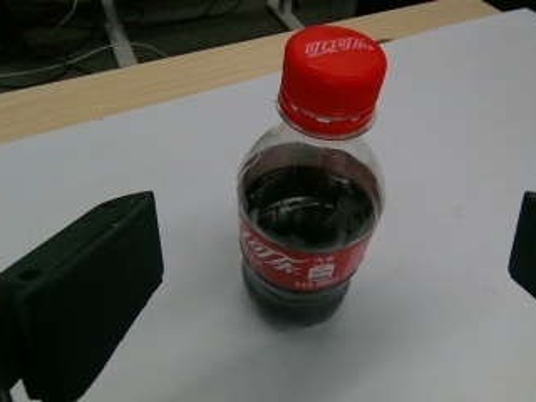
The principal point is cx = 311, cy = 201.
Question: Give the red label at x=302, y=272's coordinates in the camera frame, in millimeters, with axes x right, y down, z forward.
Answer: (-4, 29, 151)

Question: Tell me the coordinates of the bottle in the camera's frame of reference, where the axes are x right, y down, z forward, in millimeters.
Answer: (0, -9, 138)

